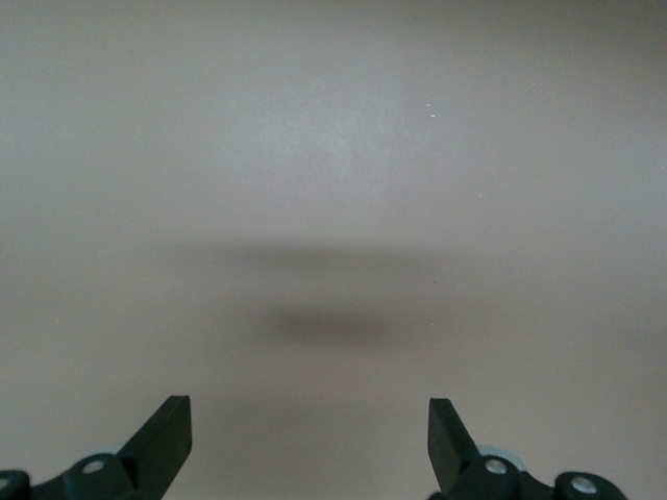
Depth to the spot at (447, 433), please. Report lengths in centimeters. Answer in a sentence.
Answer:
The distance between the lens and the spot at (447, 433) is 11.5 cm.
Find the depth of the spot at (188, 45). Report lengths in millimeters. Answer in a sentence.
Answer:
The spot at (188, 45) appears at a camera distance of 423 mm.
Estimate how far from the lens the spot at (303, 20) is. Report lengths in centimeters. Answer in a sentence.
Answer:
From the lens, the spot at (303, 20) is about 42.2 cm away.
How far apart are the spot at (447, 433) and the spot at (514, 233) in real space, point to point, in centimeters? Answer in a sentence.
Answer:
Taking depth into account, the spot at (447, 433) and the spot at (514, 233) are 39.2 cm apart.
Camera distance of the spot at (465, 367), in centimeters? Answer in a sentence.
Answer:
The distance between the lens and the spot at (465, 367) is 48.5 cm.
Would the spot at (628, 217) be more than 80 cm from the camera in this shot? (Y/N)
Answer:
N.
